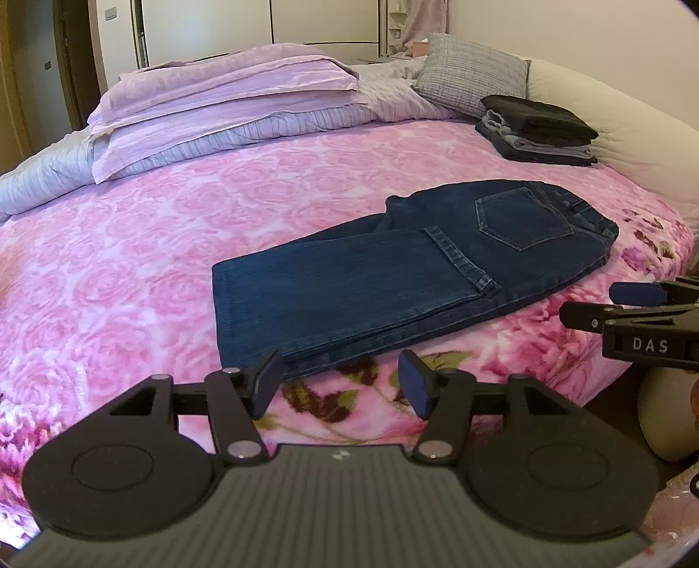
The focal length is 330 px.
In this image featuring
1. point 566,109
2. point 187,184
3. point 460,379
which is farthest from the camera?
point 566,109

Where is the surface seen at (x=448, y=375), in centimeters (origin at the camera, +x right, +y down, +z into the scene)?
(3.4, 3.0, 9.7)

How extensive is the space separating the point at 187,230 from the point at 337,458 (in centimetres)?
51.0

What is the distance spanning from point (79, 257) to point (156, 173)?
0.333 meters

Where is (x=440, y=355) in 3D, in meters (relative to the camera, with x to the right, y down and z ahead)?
(0.091, 0.068, 0.288)

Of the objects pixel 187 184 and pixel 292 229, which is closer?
pixel 292 229

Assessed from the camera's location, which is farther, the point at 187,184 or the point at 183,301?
the point at 187,184

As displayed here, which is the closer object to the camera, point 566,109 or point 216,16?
point 566,109

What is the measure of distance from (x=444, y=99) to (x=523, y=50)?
2.399ft

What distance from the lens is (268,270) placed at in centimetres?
37.0

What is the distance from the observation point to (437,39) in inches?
36.41

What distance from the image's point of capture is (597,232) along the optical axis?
392 millimetres

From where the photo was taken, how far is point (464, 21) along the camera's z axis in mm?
1253

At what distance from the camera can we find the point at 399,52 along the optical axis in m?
1.686

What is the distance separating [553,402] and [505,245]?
1.134ft

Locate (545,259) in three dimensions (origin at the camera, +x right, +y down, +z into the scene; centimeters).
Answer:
(25.2, -2.5, 35.4)

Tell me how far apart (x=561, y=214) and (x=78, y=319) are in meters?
0.707

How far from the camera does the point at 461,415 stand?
0.241 ft

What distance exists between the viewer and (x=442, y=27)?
52.99 inches

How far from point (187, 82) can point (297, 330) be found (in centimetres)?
72.4

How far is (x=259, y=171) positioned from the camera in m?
0.652

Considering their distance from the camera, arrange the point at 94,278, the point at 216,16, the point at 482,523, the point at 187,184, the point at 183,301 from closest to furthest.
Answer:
the point at 482,523
the point at 183,301
the point at 94,278
the point at 187,184
the point at 216,16

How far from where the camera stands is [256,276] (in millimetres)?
363
